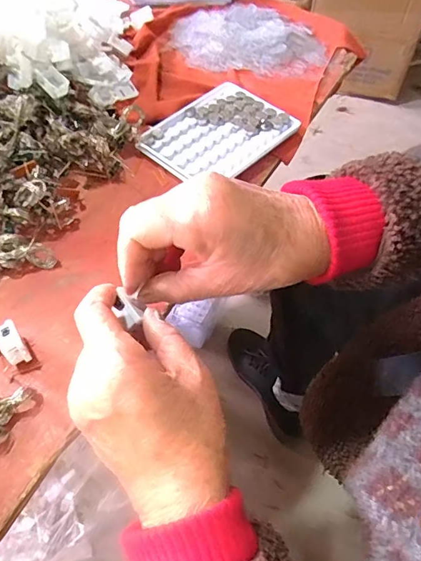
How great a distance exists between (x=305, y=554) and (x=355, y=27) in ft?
4.33

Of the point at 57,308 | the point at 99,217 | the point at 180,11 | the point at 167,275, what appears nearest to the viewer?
the point at 167,275

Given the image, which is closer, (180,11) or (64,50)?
(64,50)

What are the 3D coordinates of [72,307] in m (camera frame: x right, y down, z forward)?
(-0.103, 0.020, 0.317)

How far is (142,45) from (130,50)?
14mm

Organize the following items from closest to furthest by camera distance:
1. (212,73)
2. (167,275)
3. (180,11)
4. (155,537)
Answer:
(155,537)
(167,275)
(212,73)
(180,11)

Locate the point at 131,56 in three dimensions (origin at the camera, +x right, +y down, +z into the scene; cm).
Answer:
(-8.9, -24.8, 48.7)

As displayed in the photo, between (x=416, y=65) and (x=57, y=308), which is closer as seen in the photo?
(x=57, y=308)

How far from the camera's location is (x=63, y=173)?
1.252ft

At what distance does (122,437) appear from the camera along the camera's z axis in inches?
8.07

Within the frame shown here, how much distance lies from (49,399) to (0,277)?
0.361 ft

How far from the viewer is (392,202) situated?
259 mm

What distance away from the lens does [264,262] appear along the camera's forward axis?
0.803 feet

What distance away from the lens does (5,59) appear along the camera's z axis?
38.0cm

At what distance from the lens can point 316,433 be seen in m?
0.41

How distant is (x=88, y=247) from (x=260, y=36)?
340 millimetres

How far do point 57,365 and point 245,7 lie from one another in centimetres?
48.2

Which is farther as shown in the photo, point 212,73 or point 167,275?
point 212,73

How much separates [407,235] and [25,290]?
0.26 m

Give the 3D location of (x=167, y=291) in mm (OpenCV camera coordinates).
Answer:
(-26, 7, 259)

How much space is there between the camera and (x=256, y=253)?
0.783ft

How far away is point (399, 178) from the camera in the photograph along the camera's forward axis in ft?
0.88

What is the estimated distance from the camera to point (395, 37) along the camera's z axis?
3.887ft
